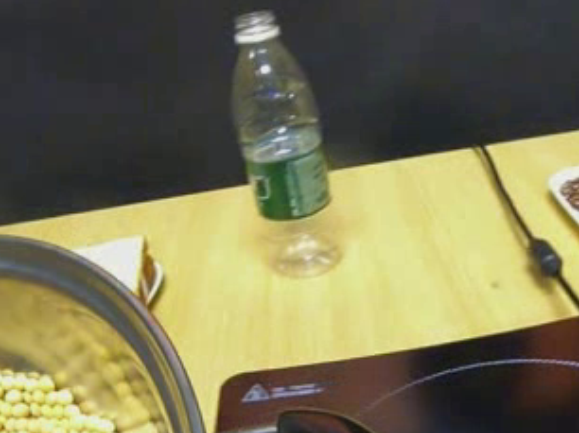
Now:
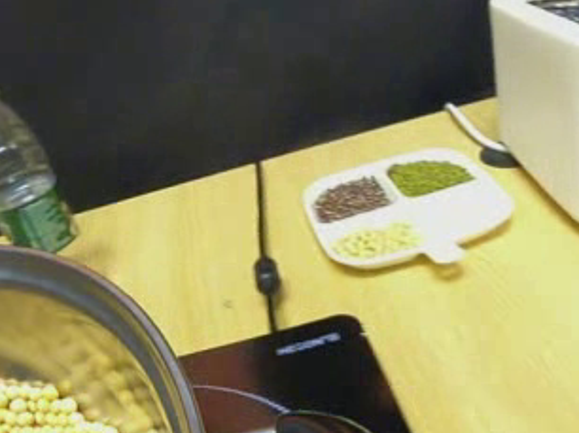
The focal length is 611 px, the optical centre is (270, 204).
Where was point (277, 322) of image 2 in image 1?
[572, 302]
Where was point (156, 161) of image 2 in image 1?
[364, 136]
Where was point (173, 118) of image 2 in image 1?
[390, 93]
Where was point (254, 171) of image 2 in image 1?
[478, 155]
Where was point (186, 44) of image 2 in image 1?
[417, 20]
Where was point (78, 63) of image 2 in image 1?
[302, 24]
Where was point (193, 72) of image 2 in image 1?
[420, 50]
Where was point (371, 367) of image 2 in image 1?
out of view
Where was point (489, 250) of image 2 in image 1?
out of view
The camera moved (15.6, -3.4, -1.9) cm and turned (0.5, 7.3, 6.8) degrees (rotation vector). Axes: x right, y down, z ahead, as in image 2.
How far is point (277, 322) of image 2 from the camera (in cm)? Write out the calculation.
Match in image 1: (572, 302)
Lens distortion: too large to triangulate
Depth ≈ 43.9 cm
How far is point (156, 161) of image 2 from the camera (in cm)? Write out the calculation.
Match in image 1: (364, 136)
Lens distortion: too large to triangulate
Depth ≈ 77.6 cm
